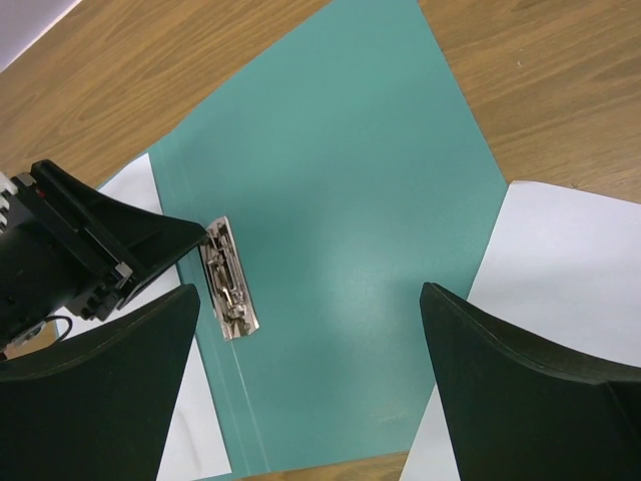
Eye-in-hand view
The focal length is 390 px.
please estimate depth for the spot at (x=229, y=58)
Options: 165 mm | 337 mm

337 mm

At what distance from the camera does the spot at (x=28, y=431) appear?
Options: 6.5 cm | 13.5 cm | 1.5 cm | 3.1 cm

6.5 cm

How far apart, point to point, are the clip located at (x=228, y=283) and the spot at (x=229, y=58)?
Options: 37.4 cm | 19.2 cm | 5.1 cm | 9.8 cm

19.2 cm

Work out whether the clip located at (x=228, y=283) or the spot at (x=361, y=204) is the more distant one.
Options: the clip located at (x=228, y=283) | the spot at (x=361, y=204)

the clip located at (x=228, y=283)

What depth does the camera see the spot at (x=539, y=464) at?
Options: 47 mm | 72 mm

72 mm

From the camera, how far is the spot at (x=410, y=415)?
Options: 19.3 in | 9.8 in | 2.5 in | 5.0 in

9.8 in

